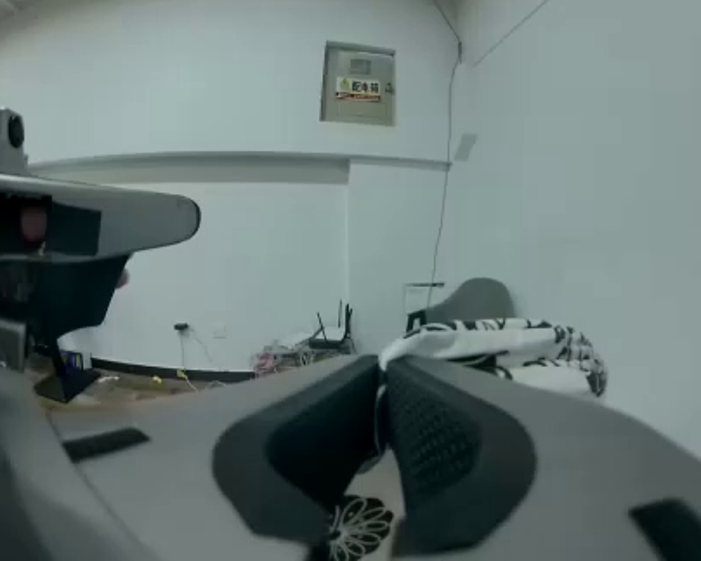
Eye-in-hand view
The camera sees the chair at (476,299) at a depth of 1302 mm.
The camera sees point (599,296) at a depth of 736 mm.
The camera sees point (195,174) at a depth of 1472 mm.
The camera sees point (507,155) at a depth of 1127 mm.
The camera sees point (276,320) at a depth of 1731 mm.
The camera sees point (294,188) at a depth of 1568 mm.
